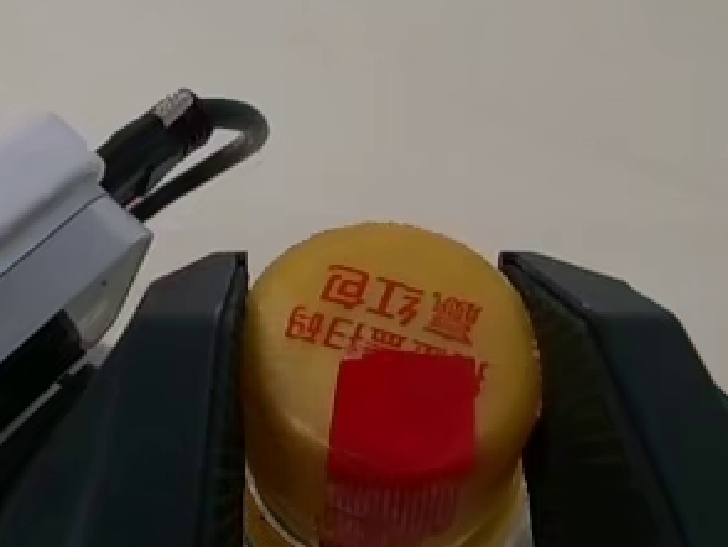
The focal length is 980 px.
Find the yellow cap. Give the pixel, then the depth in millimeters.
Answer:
[390,340], 85 millimeters

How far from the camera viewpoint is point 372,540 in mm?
88

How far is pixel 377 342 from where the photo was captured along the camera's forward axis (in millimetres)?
85

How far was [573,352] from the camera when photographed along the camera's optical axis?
0.081 m

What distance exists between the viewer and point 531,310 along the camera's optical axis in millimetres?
91

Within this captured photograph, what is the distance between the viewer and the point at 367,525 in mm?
86

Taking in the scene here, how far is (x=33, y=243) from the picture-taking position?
151mm

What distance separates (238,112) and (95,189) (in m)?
0.057

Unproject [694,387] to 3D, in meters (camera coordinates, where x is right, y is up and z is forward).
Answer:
(0.024, -0.008, 0.074)

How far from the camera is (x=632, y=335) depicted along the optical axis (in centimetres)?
7.9

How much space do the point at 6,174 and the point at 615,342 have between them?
107 mm

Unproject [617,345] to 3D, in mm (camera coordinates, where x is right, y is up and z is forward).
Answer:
(19, -5, 77)

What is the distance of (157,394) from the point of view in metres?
0.070

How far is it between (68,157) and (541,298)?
95 millimetres
